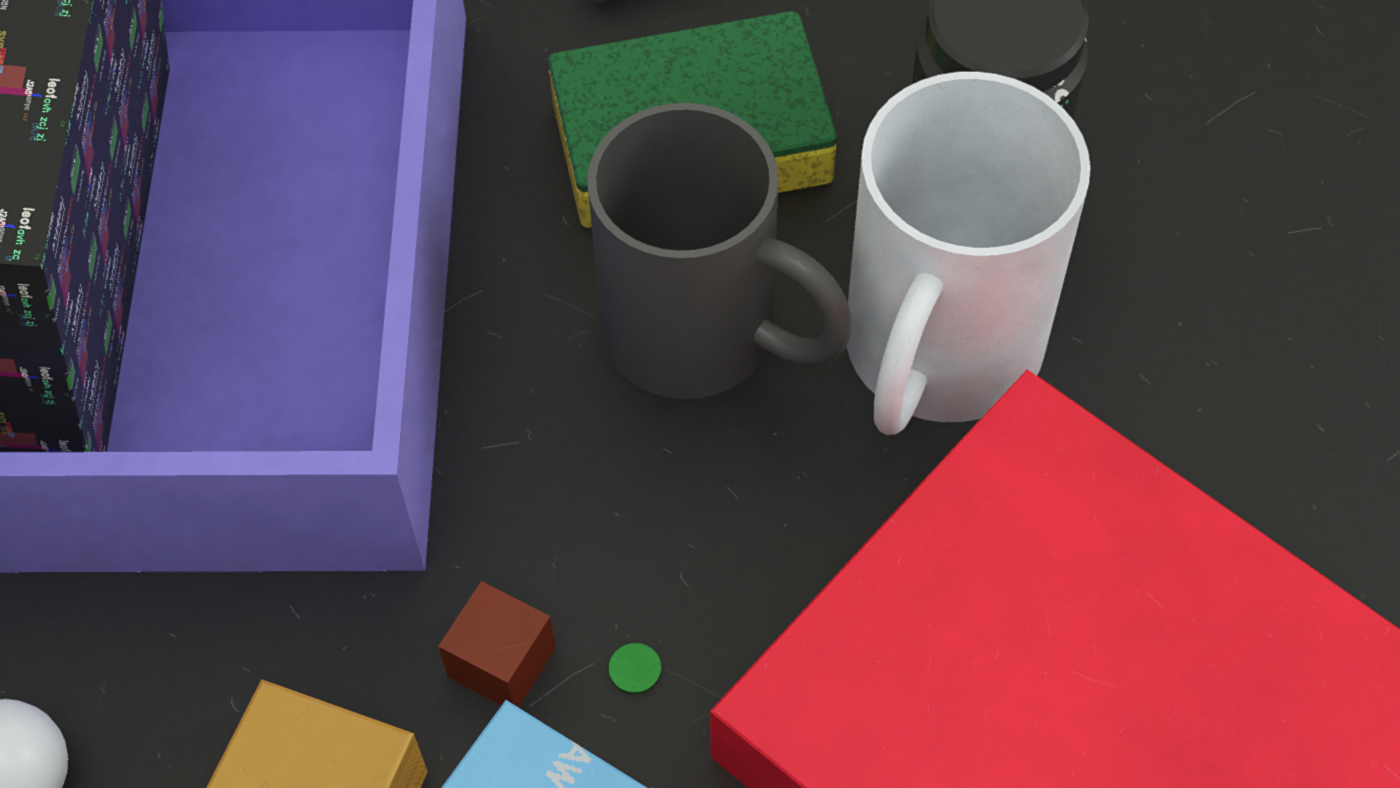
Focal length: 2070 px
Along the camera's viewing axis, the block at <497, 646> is 70.7 centimeters out.
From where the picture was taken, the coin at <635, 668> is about 73.0 centimeters away.
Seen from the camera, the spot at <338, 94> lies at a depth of 85.9 centimeters.
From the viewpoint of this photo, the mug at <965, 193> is 77.9 centimeters away.
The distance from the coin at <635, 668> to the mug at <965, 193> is 21.8 centimeters.
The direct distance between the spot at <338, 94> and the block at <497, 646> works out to 27.3 centimeters.
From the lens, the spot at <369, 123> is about 85.1 centimeters away.
